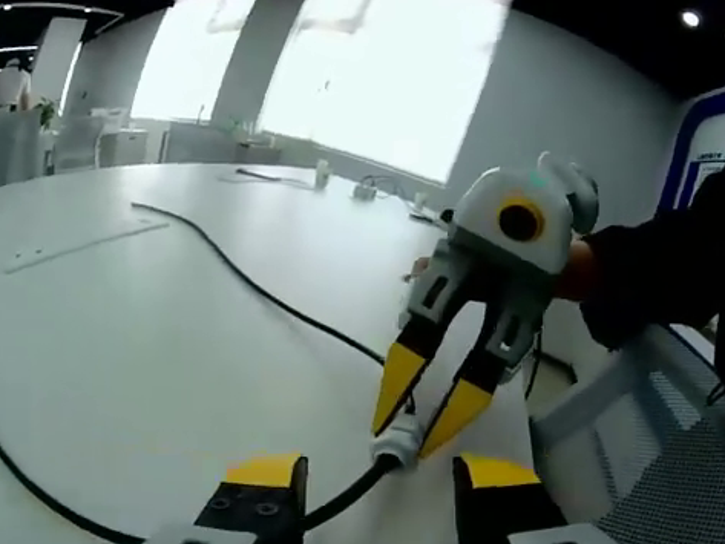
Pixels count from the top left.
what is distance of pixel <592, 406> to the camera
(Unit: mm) It's roughly 234mm from the lens.
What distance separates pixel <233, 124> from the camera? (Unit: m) Somewhere near 2.635m.
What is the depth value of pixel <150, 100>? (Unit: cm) It's roughly 302.7cm from the lens.
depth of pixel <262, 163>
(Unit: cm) Roughly 252.6cm.
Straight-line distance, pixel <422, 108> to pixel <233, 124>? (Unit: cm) Just about 168.6cm.
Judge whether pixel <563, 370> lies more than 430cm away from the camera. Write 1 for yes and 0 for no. 0
